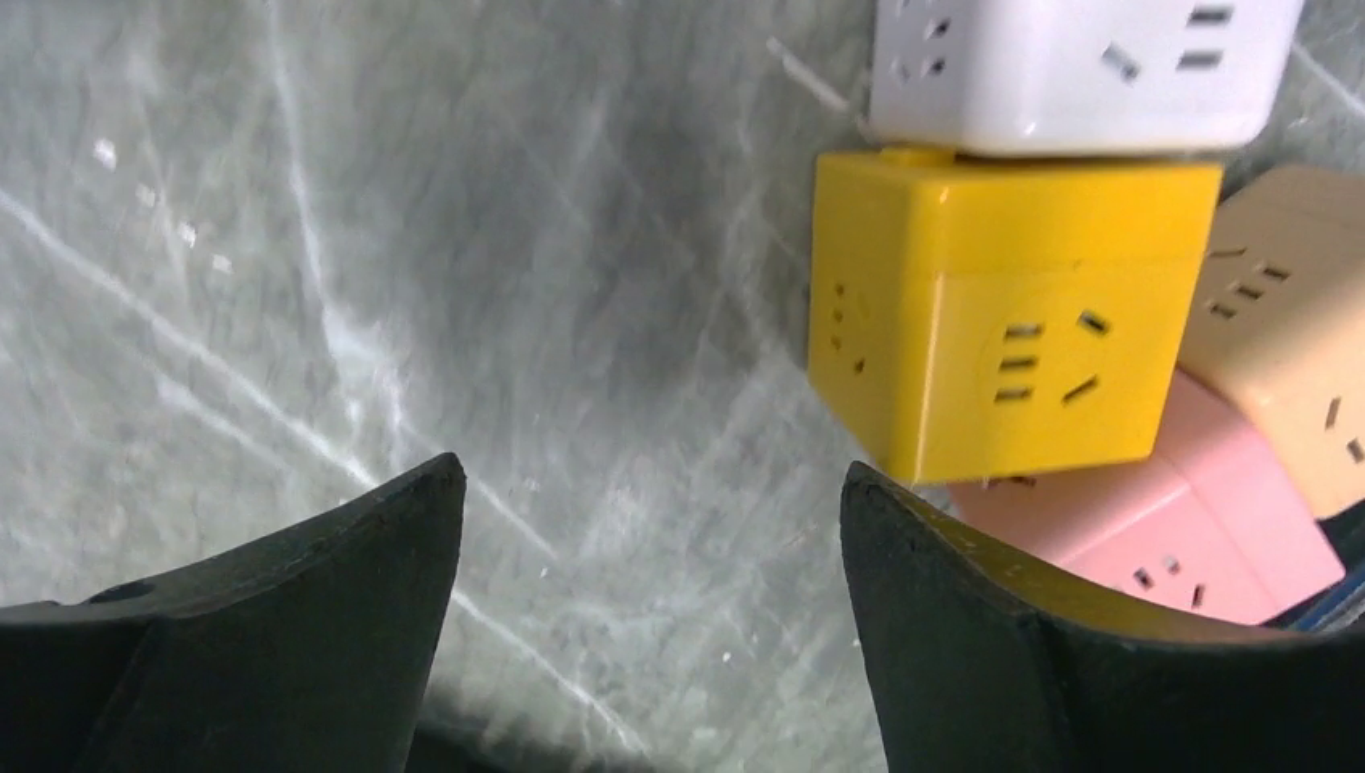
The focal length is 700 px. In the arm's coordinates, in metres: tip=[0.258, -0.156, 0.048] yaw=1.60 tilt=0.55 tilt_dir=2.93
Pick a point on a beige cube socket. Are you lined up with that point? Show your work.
Beige cube socket: at (1272, 347)
Spot straight below the gripper: (637, 404)
Gap right in the picture ≈ 0.129 m
Gap up in the picture ≈ 0.027 m
Picture right, in the arm's axes = (cos(yaw), sin(yaw)) = (cos(1.60), sin(1.60)) = (-0.029, 1.000)
Picture up, in the arm's axes = (-sin(yaw), cos(yaw)) = (-1.000, -0.029)
Move = gap right × picture right + gap up × picture up = 0.129 × (-0.029, 1.000) + 0.027 × (-1.000, -0.029) = (-0.031, 0.128) m
Goal = tip + move = (0.258, -0.156) + (-0.031, 0.128) = (0.227, -0.028) m
Length of the move = √((-0.031)² + 0.128²) = 0.132 m
Lined up (within 0.02 m)? 0.132 ≥ 0.02, so no
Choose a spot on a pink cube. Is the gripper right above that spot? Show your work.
Pink cube: at (1182, 527)
Spot straight below the gripper: (637, 404)
Gap right in the picture ≈ 0.110 m
Gap up in the picture ≈ -0.009 m
Picture right, in the arm's axes = (cos(yaw), sin(yaw)) = (cos(1.60), sin(1.60)) = (-0.029, 1.000)
Picture up, in the arm's axes = (-sin(yaw), cos(yaw)) = (-1.000, -0.029)
Move = gap right × picture right + gap up × picture up = 0.110 × (-0.029, 1.000) + (-0.009) × (-1.000, -0.029) = (0.006, 0.110) m
Goal = tip + move = (0.258, -0.156) + (0.006, 0.110) = (0.264, -0.046) m
Length of the move = √(0.006² + 0.110²) = 0.110 m
Lined up (within 0.02 m)? 0.110 ≥ 0.02, so no
